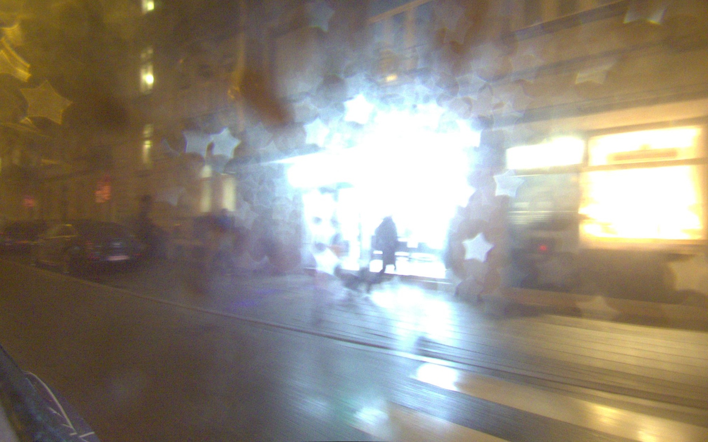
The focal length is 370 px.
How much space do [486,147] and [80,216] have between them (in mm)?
23110

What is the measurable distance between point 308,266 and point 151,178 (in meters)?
9.94

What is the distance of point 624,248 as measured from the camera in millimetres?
5939

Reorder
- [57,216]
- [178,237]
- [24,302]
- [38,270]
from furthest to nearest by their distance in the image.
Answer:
[57,216] > [178,237] > [38,270] > [24,302]

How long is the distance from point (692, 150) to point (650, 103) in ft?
3.91

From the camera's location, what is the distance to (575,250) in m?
6.33

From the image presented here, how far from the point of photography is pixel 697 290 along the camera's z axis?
5372 mm

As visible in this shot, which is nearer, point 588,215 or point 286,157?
point 588,215

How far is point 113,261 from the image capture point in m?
10.5

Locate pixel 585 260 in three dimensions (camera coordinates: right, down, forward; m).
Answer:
(4.03, 0.68, 6.26)

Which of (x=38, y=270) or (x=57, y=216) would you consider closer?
(x=38, y=270)

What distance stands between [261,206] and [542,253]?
824 centimetres

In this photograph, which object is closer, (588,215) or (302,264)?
(588,215)

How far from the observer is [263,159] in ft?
31.8

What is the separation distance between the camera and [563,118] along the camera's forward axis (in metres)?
5.77

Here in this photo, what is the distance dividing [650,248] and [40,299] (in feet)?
36.2

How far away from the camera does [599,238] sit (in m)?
6.24

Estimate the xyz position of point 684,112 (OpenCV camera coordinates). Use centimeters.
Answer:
(488, -152, 534)

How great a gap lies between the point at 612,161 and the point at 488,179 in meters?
1.98

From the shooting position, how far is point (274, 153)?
9204 mm

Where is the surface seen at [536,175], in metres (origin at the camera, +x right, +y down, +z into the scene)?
(3.46, -0.79, 6.76)

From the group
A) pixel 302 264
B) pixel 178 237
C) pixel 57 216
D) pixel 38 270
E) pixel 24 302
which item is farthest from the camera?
pixel 57 216

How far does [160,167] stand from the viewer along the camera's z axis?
1532 cm
